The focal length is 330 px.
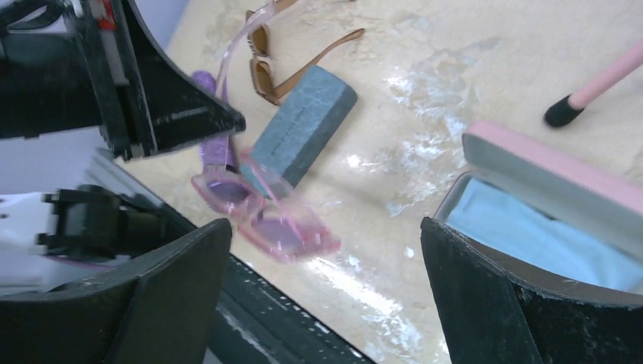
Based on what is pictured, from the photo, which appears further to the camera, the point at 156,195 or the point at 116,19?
the point at 156,195

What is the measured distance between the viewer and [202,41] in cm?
57.4

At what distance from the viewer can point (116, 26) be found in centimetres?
18.4

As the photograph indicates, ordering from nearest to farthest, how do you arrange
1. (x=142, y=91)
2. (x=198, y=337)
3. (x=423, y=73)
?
(x=198, y=337) → (x=142, y=91) → (x=423, y=73)

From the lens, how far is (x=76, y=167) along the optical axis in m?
0.644

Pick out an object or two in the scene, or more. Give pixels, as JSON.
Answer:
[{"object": "pink sunglasses", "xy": [281, 228]}]

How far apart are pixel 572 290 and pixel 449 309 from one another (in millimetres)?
49

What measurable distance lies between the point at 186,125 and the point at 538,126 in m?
0.294

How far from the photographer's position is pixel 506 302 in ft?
0.258

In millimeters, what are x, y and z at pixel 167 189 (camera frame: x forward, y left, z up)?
(527, 257, -5)

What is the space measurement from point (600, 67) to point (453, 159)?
0.458 ft

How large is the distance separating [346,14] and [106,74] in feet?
1.073

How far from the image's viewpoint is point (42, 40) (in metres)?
0.180

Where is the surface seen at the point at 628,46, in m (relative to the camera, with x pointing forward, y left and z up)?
(0.269, -0.248, 0.116)

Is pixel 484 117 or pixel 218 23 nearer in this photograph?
pixel 484 117

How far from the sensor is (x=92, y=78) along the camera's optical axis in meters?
0.180

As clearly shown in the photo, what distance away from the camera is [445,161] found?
0.322 metres

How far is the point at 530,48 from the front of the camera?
30.6cm
